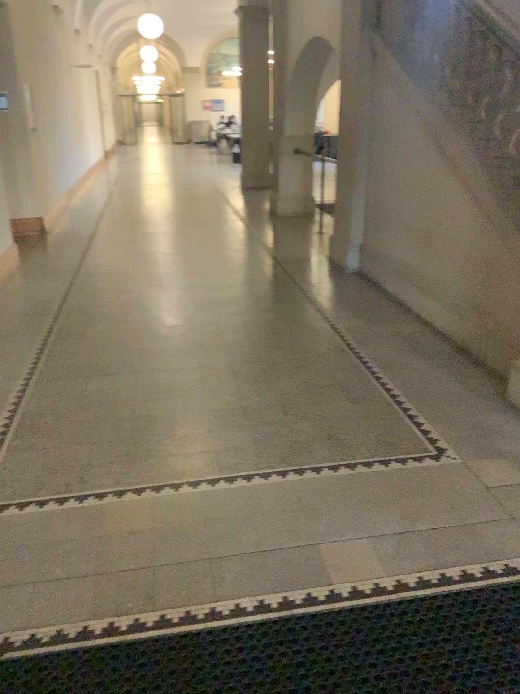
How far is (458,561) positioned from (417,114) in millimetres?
3344

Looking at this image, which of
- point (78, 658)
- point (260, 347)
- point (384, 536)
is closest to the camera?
point (78, 658)

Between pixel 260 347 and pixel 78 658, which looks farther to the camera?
pixel 260 347

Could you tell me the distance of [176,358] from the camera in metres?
3.79

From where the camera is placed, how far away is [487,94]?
357cm

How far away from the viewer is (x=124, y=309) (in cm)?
470

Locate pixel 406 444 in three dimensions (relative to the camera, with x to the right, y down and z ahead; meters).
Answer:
(0.72, 0.51, 2.80)

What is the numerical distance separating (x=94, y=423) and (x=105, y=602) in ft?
4.05

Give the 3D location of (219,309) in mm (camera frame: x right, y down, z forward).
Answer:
(-322, -247, 4699)

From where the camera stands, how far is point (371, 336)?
13.5 ft

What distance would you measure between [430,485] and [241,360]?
5.24ft

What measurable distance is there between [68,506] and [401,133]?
3.75 meters

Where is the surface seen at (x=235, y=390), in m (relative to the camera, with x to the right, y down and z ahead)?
(-0.14, 0.30, 3.35)

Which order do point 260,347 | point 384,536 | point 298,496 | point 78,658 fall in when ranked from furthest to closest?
point 260,347 > point 298,496 > point 384,536 > point 78,658

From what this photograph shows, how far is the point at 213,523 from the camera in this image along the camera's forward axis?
7.46 feet

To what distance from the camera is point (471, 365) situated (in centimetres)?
363

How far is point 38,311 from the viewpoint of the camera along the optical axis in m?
4.70

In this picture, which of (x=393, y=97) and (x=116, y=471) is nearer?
(x=116, y=471)

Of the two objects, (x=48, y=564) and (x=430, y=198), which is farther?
(x=430, y=198)

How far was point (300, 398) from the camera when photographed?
3.25m

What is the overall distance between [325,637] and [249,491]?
777 millimetres

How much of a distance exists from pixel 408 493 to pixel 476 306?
1.66 m

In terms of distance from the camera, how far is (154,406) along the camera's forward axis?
3174 mm
